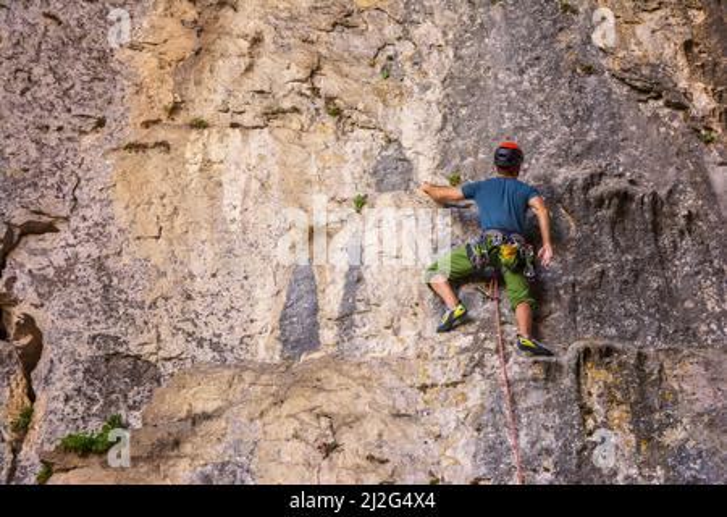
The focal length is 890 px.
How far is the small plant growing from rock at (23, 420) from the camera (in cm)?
780.1
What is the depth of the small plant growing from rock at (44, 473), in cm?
727.3
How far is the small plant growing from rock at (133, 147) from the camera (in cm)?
871.1
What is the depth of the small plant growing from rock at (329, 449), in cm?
692.6
